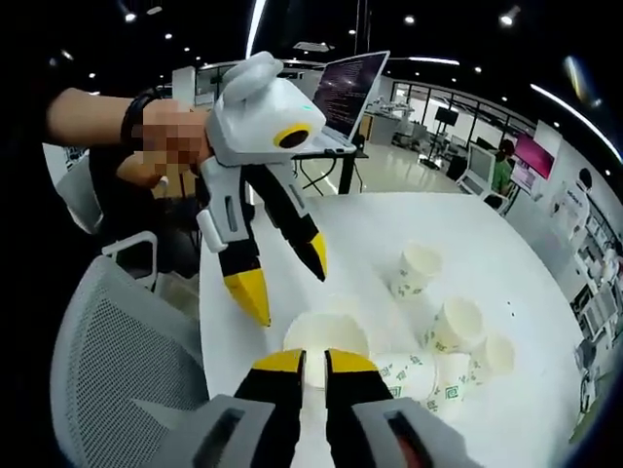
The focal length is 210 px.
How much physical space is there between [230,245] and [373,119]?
4.63 metres

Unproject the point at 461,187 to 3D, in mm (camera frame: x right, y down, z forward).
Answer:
(1549, -650, 1656)

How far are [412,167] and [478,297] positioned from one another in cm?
367.8

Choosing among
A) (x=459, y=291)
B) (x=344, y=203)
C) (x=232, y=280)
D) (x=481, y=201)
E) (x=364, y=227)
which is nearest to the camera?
(x=232, y=280)

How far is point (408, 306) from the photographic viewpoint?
0.997ft

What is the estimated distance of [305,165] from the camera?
2.62 meters

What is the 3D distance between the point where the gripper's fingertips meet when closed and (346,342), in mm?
57

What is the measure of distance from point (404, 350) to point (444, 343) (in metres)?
0.06

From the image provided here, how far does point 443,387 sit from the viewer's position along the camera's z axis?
0.517 ft

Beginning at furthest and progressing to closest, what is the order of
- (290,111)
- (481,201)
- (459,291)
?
(481,201)
(459,291)
(290,111)

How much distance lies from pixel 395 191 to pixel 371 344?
2433 mm

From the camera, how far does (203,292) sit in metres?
0.29

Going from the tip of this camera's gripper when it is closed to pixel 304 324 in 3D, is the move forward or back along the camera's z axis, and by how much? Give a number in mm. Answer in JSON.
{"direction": "forward", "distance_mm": 56}

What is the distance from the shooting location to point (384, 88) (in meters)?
3.96

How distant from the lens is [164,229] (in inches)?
26.45

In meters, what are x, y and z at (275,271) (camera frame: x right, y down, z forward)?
(-0.062, 0.036, 0.335)

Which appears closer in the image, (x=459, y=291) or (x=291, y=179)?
(x=291, y=179)

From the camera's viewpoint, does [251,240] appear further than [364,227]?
No

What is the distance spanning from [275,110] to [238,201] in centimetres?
7.0

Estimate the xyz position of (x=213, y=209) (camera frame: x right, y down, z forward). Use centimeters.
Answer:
(-6.8, -2.8, 12.7)

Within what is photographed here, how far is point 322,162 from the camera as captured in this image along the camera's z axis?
9.088 ft

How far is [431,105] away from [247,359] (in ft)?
19.47

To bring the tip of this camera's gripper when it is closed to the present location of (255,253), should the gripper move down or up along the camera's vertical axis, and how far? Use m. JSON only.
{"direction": "up", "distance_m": 0.053}

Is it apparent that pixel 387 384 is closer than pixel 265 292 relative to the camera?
No

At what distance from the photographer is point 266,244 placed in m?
0.38

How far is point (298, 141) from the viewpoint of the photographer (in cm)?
13.6

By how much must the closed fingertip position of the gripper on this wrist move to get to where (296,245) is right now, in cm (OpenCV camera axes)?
(-2.8, -6.0, 8.0)
